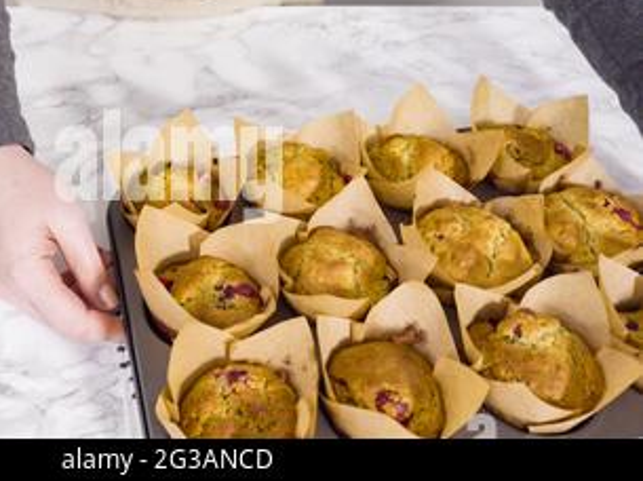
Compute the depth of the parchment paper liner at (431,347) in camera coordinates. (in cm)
84.8cm.

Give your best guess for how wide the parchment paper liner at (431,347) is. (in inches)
3.7in.

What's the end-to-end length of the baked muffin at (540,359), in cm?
7.4cm.

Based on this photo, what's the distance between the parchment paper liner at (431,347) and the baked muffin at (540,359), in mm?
56mm.

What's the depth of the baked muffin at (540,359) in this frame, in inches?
32.6in.

